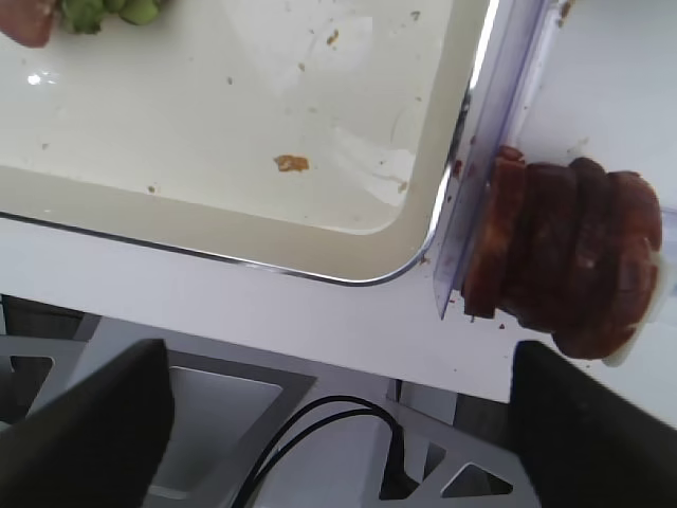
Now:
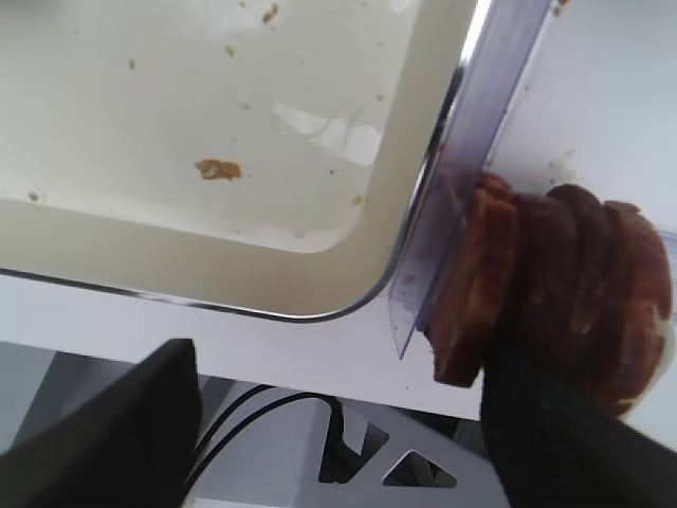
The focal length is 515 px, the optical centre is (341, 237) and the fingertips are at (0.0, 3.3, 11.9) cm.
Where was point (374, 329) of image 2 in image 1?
[423, 307]
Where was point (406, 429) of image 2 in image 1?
[463, 444]
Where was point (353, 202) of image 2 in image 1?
[400, 189]
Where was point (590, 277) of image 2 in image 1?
[591, 221]
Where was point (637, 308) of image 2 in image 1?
[630, 241]
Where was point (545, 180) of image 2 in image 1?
[564, 163]
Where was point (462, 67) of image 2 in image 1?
[479, 59]
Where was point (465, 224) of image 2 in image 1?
[488, 186]
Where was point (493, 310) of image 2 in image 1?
[505, 239]
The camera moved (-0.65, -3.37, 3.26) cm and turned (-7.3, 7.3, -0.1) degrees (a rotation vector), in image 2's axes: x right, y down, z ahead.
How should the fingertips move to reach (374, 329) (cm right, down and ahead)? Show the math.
Same point in image 1: (423, 307)
Lens distortion: small
Without the rotation = (423, 307) rotated by (7.3, -7.3, 0.1) degrees = (356, 241)
Parallax in y = 241 - 329 = -88 px
Pixels from centre = 241 - 237 = 4 px
Depth = (focal length * move down - pixels from centre * move ahead) / parallax = (515 * (-3.37) - 4 * 3.26) / (-88) = (-1735.55 - 13.04) / (-88) = -1748.59 / (-88) = 19.9 cm
Right of the camera = (x - centre x) * depth / focal length = (374 - 341) * 19.9 / 515 = 1.3 cm
Down from the camera = (y - centre y) * depth / focal length = (329 - 237) * 19.9 / 515 = 3.6 cm
From the fingertips = (right, down, depth) - fingertips = (1.3, 3.6, 19.9) - (0.0, 3.3, 11.9) = (1.3, 0.3, 8.0) cm
Would closing now pinch that exact spot? no
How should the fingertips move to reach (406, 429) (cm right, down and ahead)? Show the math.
Same point in image 1: (463, 444)
Lens distortion: small
Without the rotation = (463, 444) rotated by (7.3, -7.3, 0.1) degrees = (392, 368)
Parallax in y = 368 - 429 = -61 px
Pixels from centre = 368 - 237 = 131 px
Depth = (focal length * move down - pixels from centre * move ahead) / parallax = (515 * (-3.37) - 131 * 3.26) / (-61) = (-1735.55 - 427.06) / (-61) = -2162.61 / (-61) = 35.5 cm
Right of the camera: about 4.5 cm
Down from the camera: about 13.1 cm
From the fingertips = (right, down, depth) - fingertips = (4.5, 13.1, 35.5) - (0.0, 3.3, 11.9) = (4.5, 9.8, 23.6) cm
Would closing now pinch that exact spot? no
